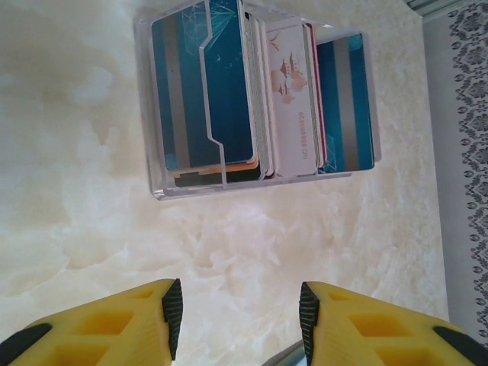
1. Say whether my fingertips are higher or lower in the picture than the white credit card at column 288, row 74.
lower
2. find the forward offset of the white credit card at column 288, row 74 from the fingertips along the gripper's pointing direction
4.4 in
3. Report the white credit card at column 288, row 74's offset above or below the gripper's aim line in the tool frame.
2.1 in up
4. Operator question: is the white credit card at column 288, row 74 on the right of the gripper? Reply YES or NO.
YES
